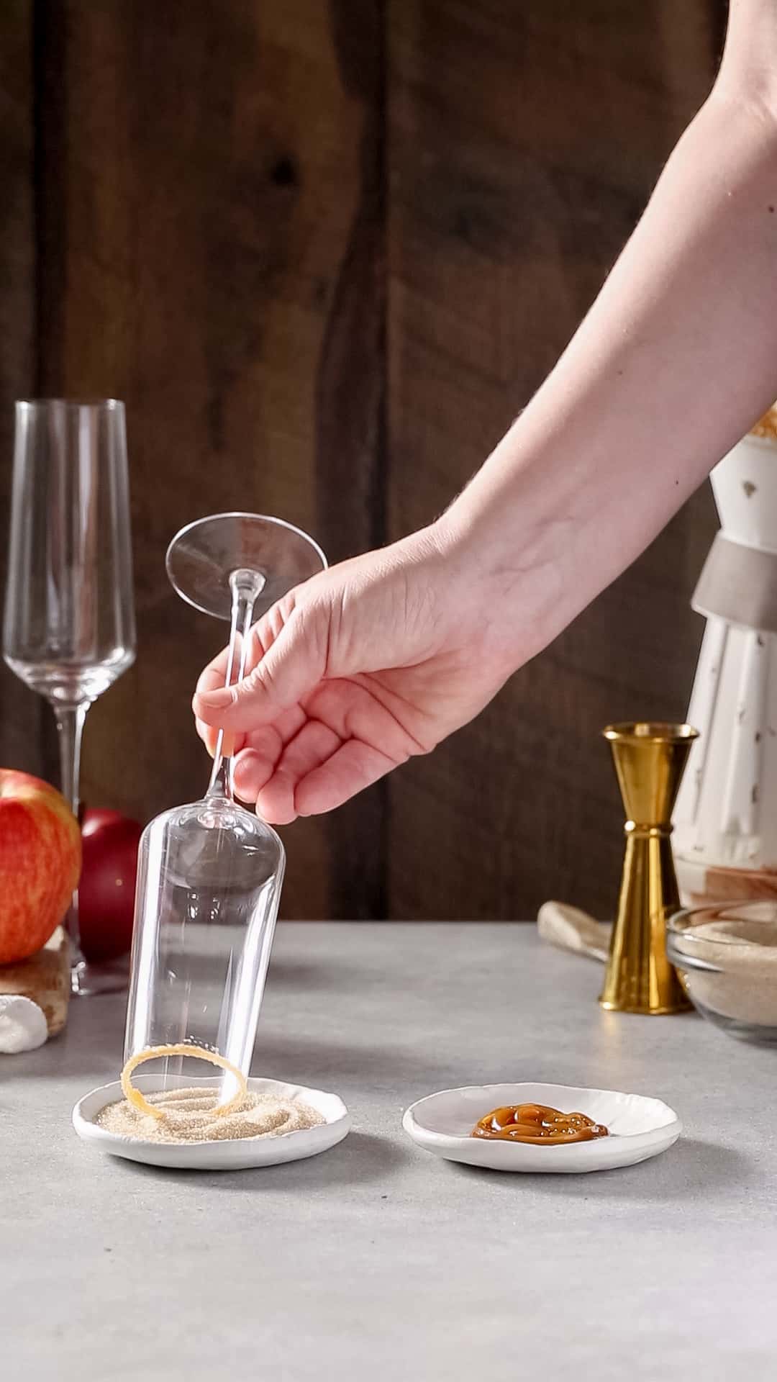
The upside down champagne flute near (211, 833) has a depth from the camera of 889 mm.
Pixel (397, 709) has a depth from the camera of 1037 mm.
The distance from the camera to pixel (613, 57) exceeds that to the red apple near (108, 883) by 262 mm.
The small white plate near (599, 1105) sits 880 mm from the camera.
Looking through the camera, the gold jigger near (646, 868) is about 1060 mm away.
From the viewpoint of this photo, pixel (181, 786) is 1427 mm away.
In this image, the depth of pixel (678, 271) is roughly 957 mm.
